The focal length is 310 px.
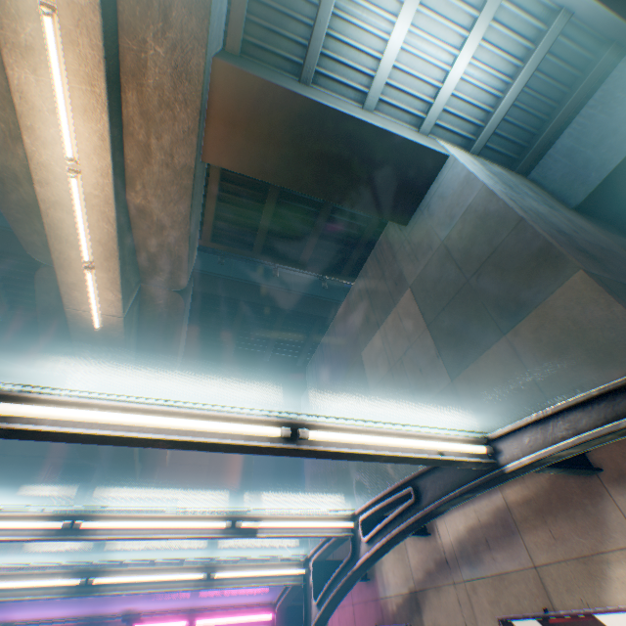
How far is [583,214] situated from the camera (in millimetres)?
8523

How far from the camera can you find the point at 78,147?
5.97m

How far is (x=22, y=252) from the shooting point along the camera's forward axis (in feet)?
35.6

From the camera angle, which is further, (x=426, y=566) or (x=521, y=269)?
(x=426, y=566)

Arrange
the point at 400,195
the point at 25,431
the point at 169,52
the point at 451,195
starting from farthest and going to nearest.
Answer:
the point at 400,195, the point at 451,195, the point at 169,52, the point at 25,431

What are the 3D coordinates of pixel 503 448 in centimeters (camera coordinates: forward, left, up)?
(350, -212, -151)

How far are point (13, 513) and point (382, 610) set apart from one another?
24.6 ft

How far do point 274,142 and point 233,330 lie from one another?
852cm

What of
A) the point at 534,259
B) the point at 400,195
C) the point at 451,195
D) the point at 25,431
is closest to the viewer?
the point at 25,431

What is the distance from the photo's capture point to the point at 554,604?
4.04m

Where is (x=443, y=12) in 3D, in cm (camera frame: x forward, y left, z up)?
(728, -304, 700)

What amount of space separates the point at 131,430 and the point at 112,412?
0.22 m

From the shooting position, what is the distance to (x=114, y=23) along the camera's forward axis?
5.16 metres

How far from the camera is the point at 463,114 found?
8.73 metres

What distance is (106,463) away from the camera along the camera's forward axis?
639 inches

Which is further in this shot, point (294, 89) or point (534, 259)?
point (294, 89)

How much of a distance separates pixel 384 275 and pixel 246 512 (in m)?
54.8

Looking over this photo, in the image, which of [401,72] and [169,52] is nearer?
[169,52]

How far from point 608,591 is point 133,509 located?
69.6 ft

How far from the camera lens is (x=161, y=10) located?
520 centimetres

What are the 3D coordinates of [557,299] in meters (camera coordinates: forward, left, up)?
(4.76, -3.71, 0.20)

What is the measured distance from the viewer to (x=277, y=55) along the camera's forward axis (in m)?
7.56

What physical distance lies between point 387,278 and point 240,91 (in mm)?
6186
